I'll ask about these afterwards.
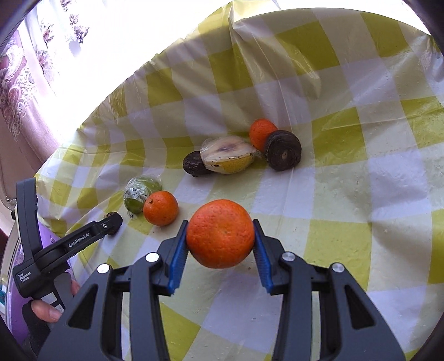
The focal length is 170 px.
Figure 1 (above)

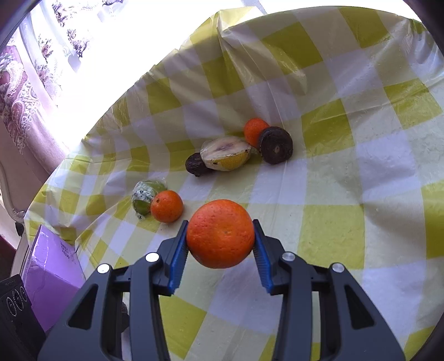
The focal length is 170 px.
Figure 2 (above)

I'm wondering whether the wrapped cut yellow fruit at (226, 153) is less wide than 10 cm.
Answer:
yes
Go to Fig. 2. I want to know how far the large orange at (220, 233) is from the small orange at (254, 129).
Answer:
Roughly 13.8 cm in a straight line.
